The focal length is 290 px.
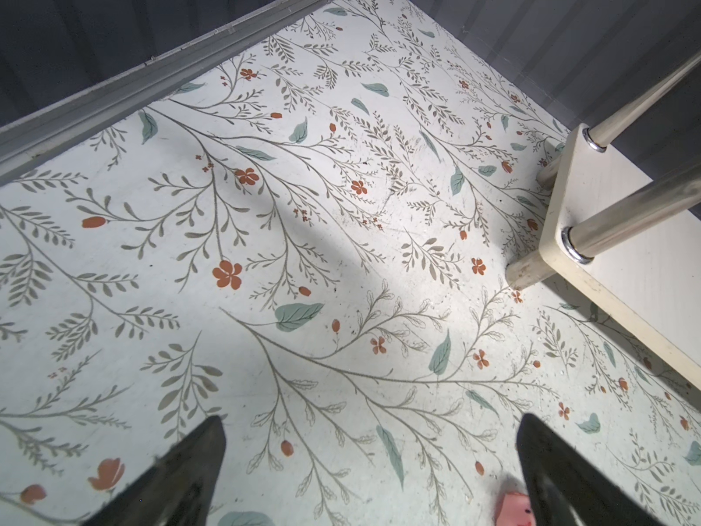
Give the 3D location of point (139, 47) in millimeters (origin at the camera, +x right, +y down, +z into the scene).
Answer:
(-197, -189, 293)

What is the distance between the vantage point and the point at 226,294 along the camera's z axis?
192 millimetres

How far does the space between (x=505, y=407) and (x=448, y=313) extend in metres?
0.08

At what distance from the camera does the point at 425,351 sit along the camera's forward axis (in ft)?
0.71

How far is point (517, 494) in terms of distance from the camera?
184 mm

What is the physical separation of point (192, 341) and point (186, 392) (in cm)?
2.5

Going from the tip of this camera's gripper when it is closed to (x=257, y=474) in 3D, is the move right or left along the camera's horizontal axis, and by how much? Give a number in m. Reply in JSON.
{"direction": "left", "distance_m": 0.055}

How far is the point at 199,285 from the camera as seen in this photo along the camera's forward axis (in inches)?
7.46

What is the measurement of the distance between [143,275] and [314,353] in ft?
0.36

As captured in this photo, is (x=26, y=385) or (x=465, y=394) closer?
(x=26, y=385)

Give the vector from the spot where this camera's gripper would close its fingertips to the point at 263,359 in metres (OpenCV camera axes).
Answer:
(-0.058, 0.004, 0.089)

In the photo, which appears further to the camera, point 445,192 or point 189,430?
point 445,192

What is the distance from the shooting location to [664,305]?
8.63 inches

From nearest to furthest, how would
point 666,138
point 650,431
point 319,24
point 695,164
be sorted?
point 695,164, point 650,431, point 319,24, point 666,138

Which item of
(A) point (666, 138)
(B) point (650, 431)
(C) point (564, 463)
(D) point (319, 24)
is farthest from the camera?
(A) point (666, 138)

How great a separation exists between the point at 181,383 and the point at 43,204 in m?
0.13

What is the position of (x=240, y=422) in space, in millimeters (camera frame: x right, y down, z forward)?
(-60, 82, 167)

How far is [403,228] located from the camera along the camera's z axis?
256 mm

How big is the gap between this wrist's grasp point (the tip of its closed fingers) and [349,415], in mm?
98

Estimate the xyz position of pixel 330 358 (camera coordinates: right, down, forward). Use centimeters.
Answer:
(-1.2, 5.8, 19.4)

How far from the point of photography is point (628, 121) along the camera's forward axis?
26.2 cm

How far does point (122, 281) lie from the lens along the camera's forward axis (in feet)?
0.59

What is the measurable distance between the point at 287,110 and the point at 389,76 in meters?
0.14

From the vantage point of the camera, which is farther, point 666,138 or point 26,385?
point 666,138

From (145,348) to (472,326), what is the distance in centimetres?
22.1

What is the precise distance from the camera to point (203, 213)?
8.20 inches

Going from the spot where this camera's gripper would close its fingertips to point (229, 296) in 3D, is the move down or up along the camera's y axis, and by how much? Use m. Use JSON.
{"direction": "up", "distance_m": 0.031}
